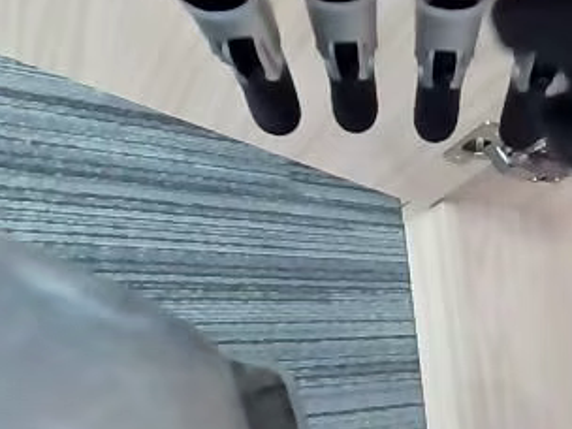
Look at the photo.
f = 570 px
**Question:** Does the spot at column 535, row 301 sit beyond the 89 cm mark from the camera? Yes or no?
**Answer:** no

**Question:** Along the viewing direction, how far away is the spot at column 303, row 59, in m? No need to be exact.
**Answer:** ~0.35 m

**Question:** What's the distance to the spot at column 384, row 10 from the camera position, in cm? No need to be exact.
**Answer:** ~30 cm

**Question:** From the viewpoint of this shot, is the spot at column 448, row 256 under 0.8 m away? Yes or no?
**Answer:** yes

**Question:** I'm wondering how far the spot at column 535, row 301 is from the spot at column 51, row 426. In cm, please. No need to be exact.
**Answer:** ~46 cm

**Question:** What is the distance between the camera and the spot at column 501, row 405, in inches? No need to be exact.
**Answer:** ~17 in

